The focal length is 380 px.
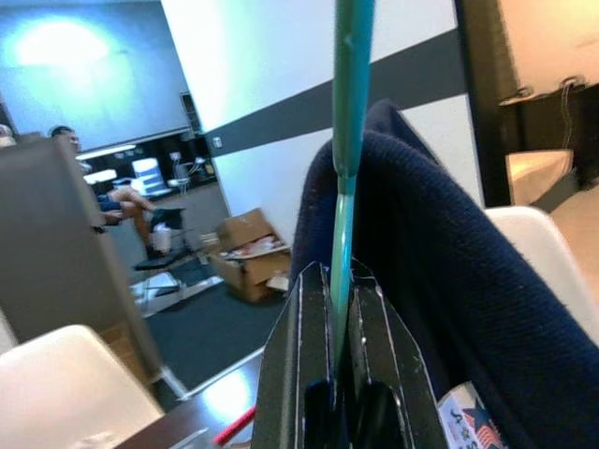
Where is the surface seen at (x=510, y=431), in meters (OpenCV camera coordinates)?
(0.058, 0.058, 0.105)

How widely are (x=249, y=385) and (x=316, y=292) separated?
60.3 cm

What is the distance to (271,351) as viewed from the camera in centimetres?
7.4

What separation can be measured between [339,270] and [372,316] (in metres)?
0.013

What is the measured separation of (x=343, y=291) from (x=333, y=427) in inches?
1.05

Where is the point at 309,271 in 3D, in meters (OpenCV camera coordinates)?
(0.002, 0.011, 0.088)

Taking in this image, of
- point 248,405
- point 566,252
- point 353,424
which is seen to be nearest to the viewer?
point 353,424

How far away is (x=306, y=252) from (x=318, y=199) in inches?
0.64

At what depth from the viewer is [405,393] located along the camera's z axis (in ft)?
0.208

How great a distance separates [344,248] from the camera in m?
0.086

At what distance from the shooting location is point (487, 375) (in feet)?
0.332

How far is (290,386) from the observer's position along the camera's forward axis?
65 mm

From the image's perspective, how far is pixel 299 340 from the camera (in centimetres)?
7.1

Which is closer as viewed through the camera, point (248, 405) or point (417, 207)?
point (417, 207)

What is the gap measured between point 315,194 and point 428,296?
0.043 m

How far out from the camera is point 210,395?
2.062 feet

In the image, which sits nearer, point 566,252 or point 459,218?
point 459,218

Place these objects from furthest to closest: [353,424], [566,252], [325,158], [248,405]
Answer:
[566,252] > [248,405] > [325,158] > [353,424]

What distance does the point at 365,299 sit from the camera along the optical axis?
8.0 cm

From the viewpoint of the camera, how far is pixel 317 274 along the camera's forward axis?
8.7cm

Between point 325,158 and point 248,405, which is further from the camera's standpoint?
point 248,405

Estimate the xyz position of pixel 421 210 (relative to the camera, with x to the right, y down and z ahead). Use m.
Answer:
(0.030, -0.003, 0.096)
